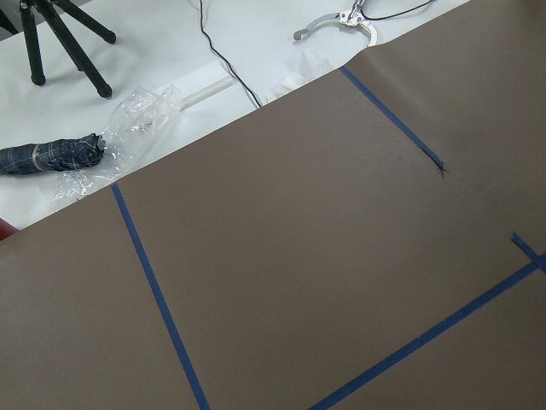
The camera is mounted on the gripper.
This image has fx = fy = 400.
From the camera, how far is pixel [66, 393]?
About 44.6 centimetres
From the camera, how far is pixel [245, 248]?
About 50.8 centimetres
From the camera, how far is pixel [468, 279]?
About 45.4 centimetres
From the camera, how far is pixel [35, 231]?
About 56.2 centimetres
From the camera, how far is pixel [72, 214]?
About 56.8 centimetres
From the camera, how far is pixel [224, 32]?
About 89.4 centimetres
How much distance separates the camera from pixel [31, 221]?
About 69.4 centimetres
